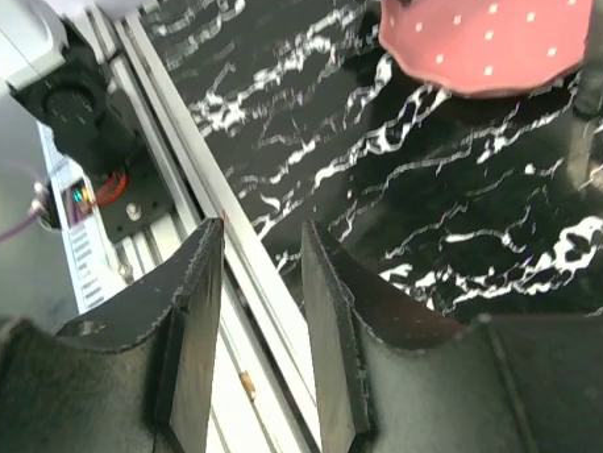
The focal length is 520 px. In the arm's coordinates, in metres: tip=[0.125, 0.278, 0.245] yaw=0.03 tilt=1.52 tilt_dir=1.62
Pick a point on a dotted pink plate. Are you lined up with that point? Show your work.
Dotted pink plate: at (494, 24)
Spot straight below the gripper: (407, 402)
Error right in the picture: about 0.126 m
Error up in the picture: about 0.285 m
Picture right, in the arm's axes = (cos(yaw), sin(yaw)) = (cos(0.03), sin(0.03)) = (1.000, 0.030)
Picture up, in the arm's axes = (-sin(yaw), cos(yaw)) = (-0.030, 1.000)
Move = error right * picture right + error up * picture up = 0.126 * (1.000, 0.030) + 0.285 * (-0.030, 1.000) = (0.117, 0.289) m
Goal = tip + move = (0.125, 0.278) + (0.117, 0.289) = (0.242, 0.567) m
Length of the move = sqrt(0.117^2 + 0.289^2) = 0.312 m
Lined up (within 0.02 m)? 0.312 >= 0.02, so no
